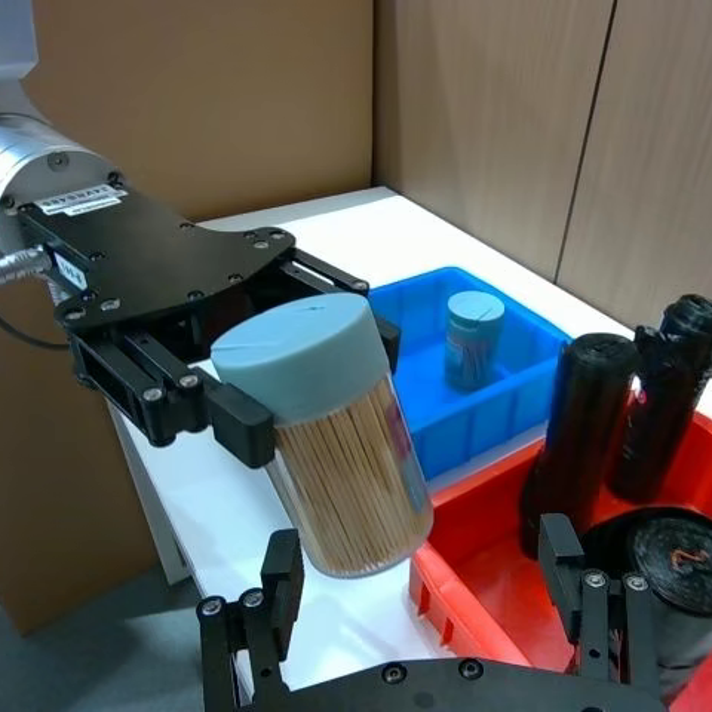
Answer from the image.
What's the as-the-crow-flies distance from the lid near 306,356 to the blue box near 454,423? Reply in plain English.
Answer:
Approximately 28.1 cm.
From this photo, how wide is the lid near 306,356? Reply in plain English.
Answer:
4.3 cm wide.
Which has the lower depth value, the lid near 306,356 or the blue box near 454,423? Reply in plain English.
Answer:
The lid is closer to the camera.
